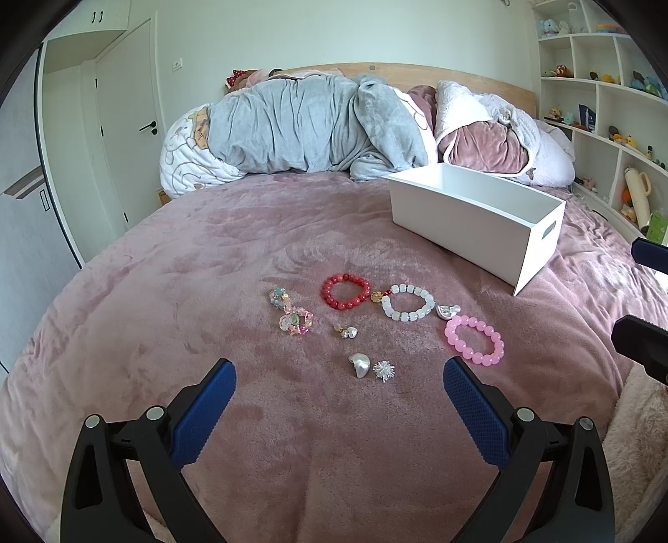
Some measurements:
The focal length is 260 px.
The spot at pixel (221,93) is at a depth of 46 in.
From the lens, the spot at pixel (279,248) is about 18 in away.
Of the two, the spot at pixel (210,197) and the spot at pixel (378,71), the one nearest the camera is the spot at pixel (210,197).
